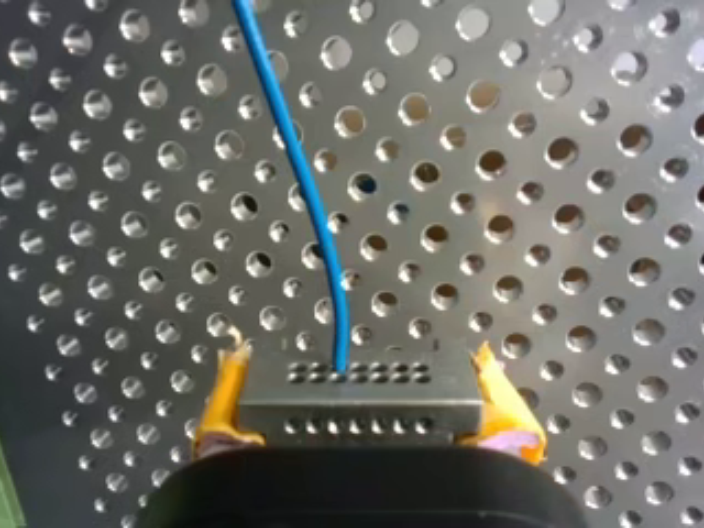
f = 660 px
sensor-to-perforated table seen at column 592, row 221 distance: 20.2cm
point column 289, row 78 distance from viewpoint: 20.3cm
distance from camera to point column 106, row 236: 22.9cm
